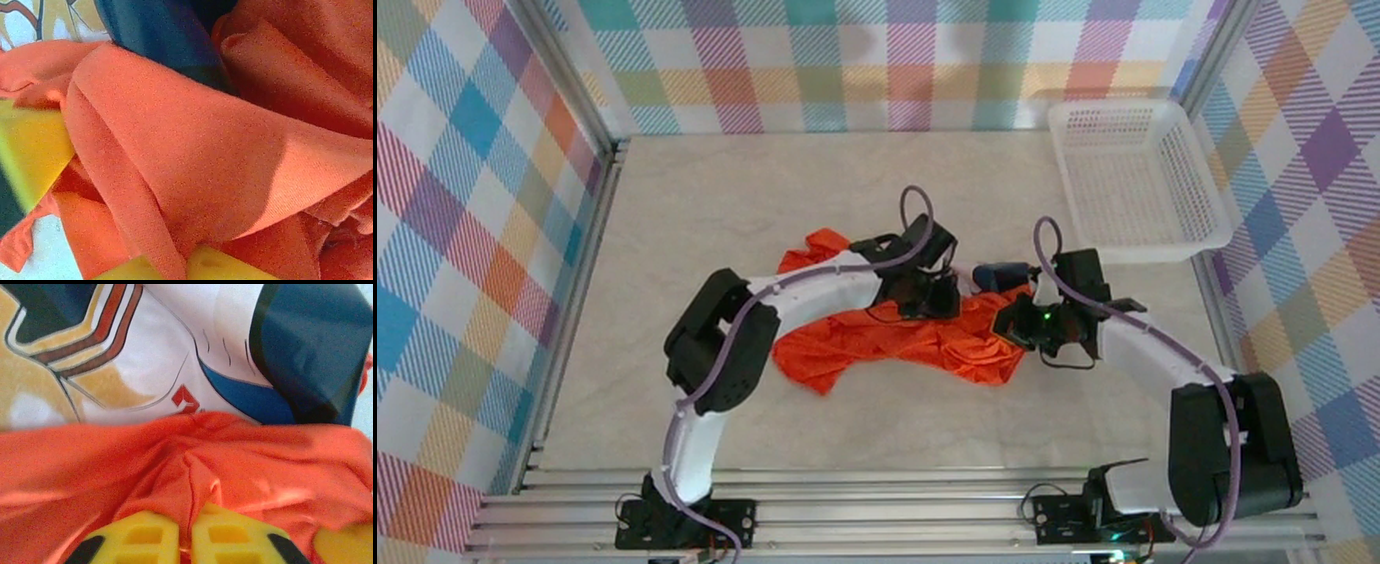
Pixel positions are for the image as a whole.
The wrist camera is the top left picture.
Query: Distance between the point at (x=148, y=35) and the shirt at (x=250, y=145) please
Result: 4.5 centimeters
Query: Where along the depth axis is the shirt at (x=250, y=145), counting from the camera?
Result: 8.2 centimeters
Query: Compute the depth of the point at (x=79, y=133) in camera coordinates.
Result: 9.9 centimeters
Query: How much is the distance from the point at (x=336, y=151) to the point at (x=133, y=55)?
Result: 6.0 centimeters
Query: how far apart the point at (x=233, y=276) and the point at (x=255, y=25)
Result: 8.0 centimeters
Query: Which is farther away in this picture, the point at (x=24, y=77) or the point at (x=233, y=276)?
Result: the point at (x=24, y=77)
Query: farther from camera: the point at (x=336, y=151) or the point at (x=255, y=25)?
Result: the point at (x=255, y=25)
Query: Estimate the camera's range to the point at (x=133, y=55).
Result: 9.4 centimeters
